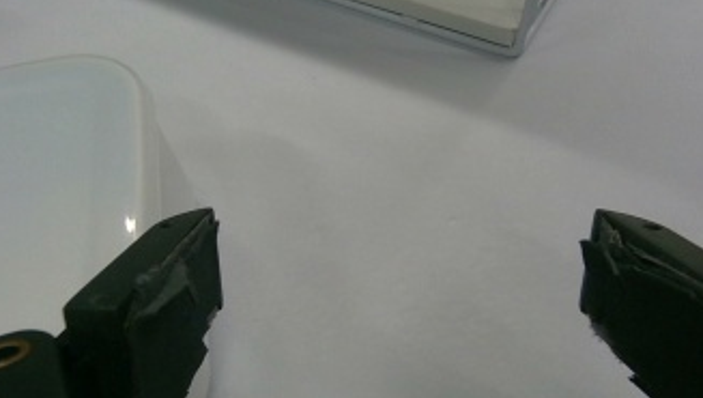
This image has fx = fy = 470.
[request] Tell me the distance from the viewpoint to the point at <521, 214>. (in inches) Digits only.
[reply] 7.3
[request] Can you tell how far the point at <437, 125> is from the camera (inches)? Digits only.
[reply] 8.4
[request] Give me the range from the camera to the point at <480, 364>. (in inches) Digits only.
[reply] 6.1
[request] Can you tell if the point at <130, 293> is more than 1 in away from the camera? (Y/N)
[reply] Y.
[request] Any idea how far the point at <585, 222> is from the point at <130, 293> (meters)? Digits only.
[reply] 0.168
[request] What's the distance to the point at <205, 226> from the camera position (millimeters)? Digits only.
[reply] 92
